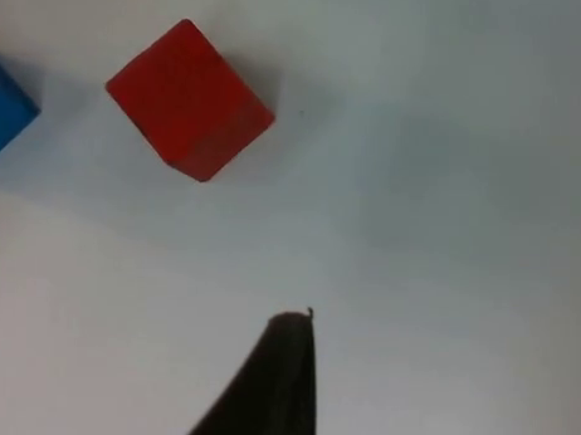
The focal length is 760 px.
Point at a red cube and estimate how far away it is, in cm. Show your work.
Location: (181, 94)
Edges: (143, 52), (235, 156)
Size in pixels = sqrt((235 - 143)**2 + (156 - 52)**2) = 139 px
True size ~ 6.5 cm
Distance = focal length * true size / size in pixels = 760 * 6.5 / 139 = 35.5 cm
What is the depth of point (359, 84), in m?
0.38
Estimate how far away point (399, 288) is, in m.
0.35
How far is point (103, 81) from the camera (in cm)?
39.5
